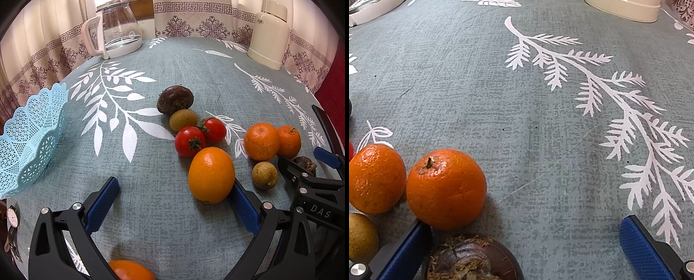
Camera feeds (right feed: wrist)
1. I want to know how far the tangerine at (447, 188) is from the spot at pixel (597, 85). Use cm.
Around 13.8 cm.
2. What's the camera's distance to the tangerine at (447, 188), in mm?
Around 93 mm.
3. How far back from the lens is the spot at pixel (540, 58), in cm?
Around 19.7 cm.
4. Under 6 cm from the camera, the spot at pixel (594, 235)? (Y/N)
N.
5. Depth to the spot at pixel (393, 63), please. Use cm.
Around 21.2 cm.
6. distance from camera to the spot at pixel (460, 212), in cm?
Around 9.5 cm.
